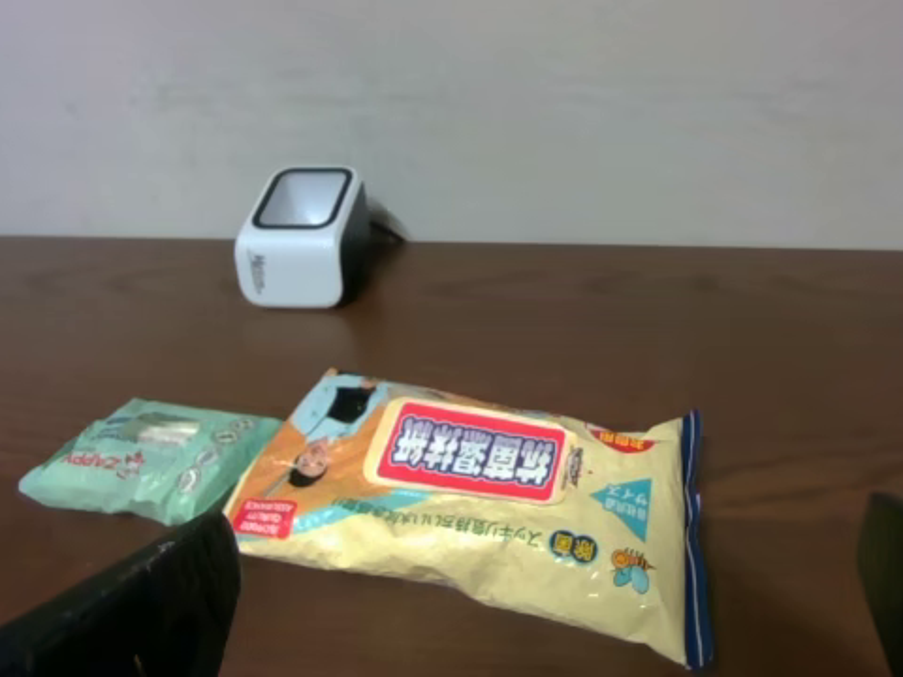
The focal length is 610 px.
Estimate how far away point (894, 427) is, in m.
0.36
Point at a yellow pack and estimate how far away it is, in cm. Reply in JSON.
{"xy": [414, 482], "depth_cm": 27.1}
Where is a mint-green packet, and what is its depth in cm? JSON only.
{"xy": [155, 461], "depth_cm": 30.4}
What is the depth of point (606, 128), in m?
0.54
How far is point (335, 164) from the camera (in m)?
0.58
